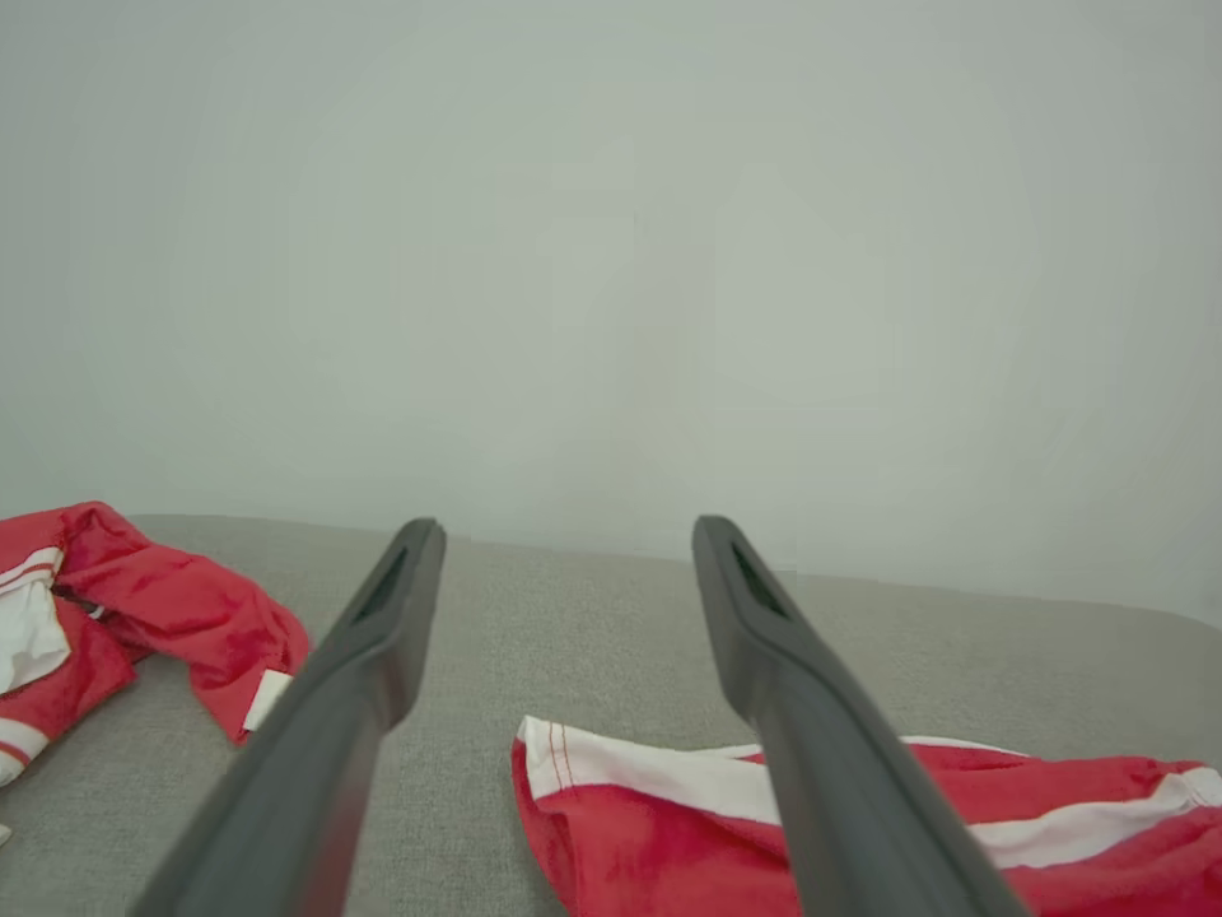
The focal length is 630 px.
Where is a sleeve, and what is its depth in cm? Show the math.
Pixel: (192, 613)
Opposite edges: (134, 647), (211, 560)
Size in pixels = √((211 - 134)² + (647 - 560)²) = 116 px
True size ≈ 5.2 cm
Depth = focal length × true size / size in pixels = 630 × 5.2 / 116 = 28.2 cm
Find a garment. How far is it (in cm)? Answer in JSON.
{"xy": [1120, 836], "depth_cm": 23.9}
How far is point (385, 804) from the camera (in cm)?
24.7
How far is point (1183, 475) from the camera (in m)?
0.72
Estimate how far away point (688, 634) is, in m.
0.38
